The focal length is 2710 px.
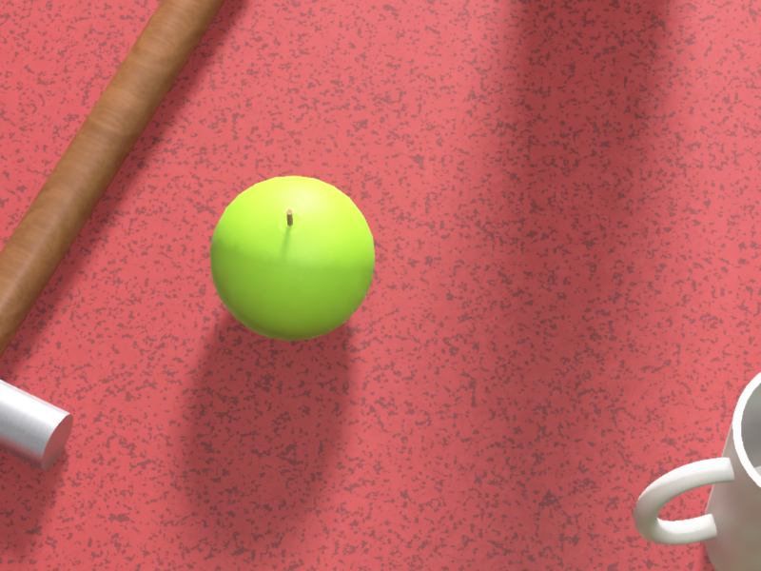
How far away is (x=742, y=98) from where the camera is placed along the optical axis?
49.12 inches

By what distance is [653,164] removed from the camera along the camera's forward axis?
1.232 metres

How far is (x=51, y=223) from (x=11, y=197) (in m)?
0.042

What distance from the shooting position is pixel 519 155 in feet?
4.050

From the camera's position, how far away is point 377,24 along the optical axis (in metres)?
1.265

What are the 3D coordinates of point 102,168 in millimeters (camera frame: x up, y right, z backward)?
(52, -124, -1207)

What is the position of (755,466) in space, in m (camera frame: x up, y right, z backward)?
(-0.078, 0.161, -1.162)

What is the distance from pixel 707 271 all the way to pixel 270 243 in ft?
0.668

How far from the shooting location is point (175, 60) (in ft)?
4.047

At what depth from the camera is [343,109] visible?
1245mm

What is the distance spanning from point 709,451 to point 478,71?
0.213m

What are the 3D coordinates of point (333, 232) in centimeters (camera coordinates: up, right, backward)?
(2.2, -2.0, -114.7)

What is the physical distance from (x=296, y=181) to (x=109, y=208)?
105 millimetres

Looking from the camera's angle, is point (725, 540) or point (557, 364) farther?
point (557, 364)

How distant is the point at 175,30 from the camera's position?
1235mm

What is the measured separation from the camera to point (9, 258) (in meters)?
1.183

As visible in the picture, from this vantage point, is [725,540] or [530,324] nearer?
[725,540]

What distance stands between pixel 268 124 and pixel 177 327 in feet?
0.361

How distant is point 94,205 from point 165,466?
126mm

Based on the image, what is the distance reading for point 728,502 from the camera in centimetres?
108.9
